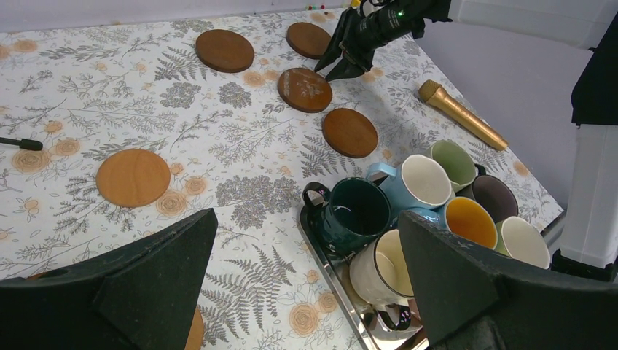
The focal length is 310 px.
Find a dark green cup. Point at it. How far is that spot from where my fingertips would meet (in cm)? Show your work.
Where the fingertips would meet: pixel (305, 218), depth ≈ 14.9 cm
Dark green cup: pixel (353, 195), depth ≈ 46.4 cm
Forward = object depth − fingertip depth = 46.4 − 14.9 = 31.5 cm
Right of the fingertips ≈ 6.5 cm
Down from the fingertips ≈ 0.6 cm
Distance = √(forward² + right² + down²) = √(31.5² + 6.5² + 0.6²) = 32.2 cm
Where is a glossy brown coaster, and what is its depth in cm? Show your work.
Location: (348, 130)
Edge pixels: (329, 112), (369, 153)
Size in pixels = √((369 − 329)² + (153 − 112)²) = 57 px
Actual size ≈ 10.8 cm
Depth = focal length × actual size ÷ size in pixels = 310 × 10.8 ÷ 57 = 58.7 cm
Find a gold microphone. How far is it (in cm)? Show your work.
Location: (436, 98)
Edge pixels: (421, 85), (507, 143)
Size in pixels = √((507 − 421)² + (143 − 85)²) = 104 px
Actual size ≈ 23.4 cm
Depth = focal length × actual size ÷ size in pixels = 310 × 23.4 ÷ 104 = 69.8 cm
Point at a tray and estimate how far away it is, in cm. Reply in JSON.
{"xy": [376, 329], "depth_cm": 42.6}
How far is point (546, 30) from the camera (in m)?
0.361
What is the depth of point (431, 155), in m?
0.507
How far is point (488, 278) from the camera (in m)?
0.075
